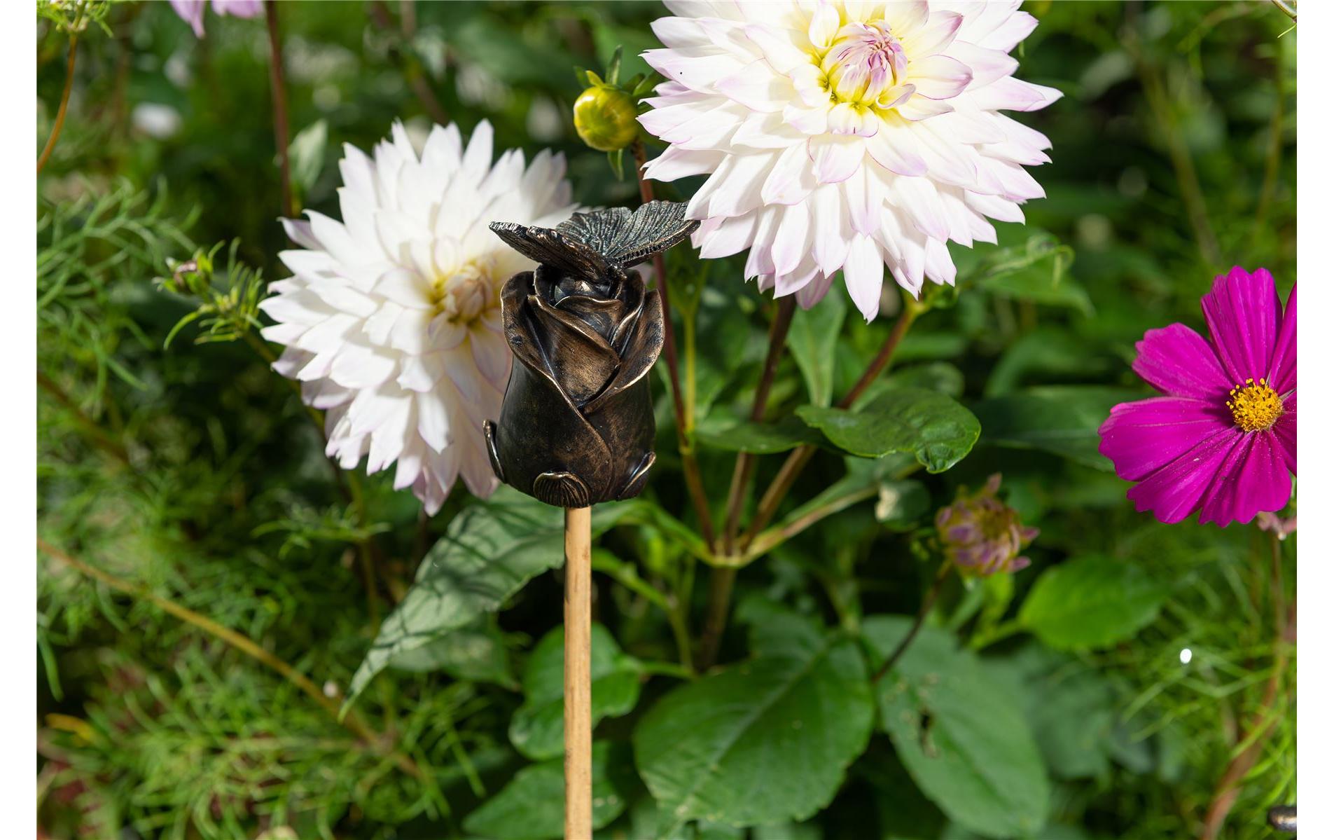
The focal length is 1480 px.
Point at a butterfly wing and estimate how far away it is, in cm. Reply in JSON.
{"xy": [631, 230], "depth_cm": 42.3}
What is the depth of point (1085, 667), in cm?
63.6
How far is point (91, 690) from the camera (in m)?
0.700
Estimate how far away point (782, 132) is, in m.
0.426
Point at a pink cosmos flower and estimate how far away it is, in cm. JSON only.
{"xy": [1216, 409], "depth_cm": 45.4}
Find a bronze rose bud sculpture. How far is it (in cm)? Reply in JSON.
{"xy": [583, 354], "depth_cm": 41.9}
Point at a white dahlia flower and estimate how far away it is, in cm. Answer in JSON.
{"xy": [412, 303], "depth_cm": 46.8}
